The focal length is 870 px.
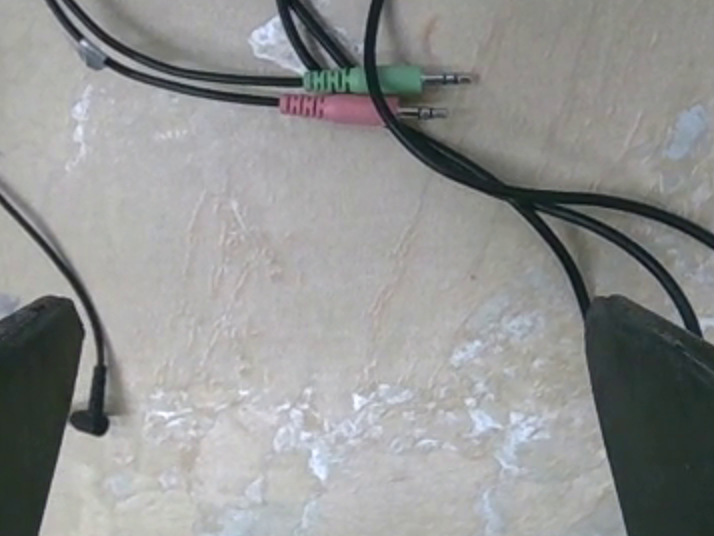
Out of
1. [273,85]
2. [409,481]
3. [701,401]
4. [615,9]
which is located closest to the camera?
[701,401]

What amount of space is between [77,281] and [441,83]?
143mm

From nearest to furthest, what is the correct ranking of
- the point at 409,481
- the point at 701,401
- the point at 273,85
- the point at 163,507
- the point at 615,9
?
the point at 701,401 → the point at 615,9 → the point at 273,85 → the point at 409,481 → the point at 163,507

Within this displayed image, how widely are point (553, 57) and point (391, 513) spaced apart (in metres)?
0.149

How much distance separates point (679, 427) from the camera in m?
0.113

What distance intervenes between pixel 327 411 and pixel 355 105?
9.9 centimetres

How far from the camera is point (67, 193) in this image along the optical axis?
0.963ft

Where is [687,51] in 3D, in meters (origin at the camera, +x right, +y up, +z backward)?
(0.088, 0.058, -0.232)

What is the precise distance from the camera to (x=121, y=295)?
0.295 metres

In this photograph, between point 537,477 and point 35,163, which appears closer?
point 537,477

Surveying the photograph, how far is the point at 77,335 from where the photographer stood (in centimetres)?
15.0

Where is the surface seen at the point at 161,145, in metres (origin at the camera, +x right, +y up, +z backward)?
(-0.064, 0.040, -0.280)

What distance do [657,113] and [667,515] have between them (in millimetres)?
147

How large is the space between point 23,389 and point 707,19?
0.638 ft

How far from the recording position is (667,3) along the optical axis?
0.231m

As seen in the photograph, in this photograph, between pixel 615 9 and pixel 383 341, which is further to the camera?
pixel 383 341

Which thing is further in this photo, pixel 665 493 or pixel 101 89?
pixel 101 89

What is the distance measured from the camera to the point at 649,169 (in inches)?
9.44

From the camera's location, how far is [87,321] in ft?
0.988

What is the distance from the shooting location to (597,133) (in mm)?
242

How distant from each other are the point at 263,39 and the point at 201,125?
0.112 ft

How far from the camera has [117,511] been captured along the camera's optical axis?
12.28 inches

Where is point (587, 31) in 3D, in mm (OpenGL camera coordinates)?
(63, 66, -238)
